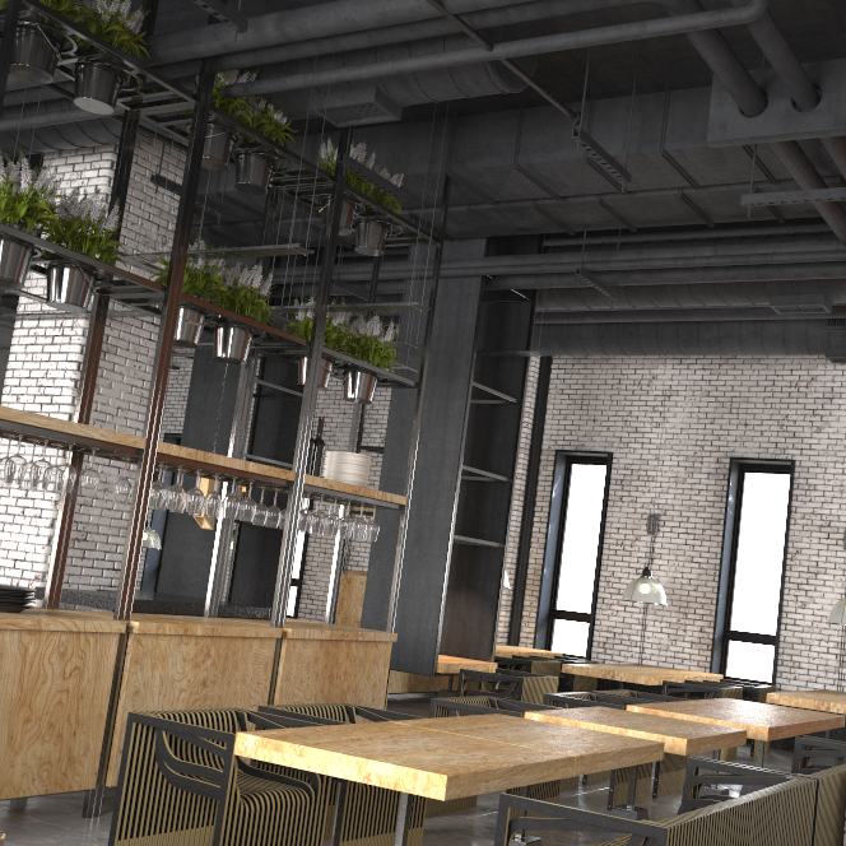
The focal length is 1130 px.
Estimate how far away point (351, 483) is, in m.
8.158
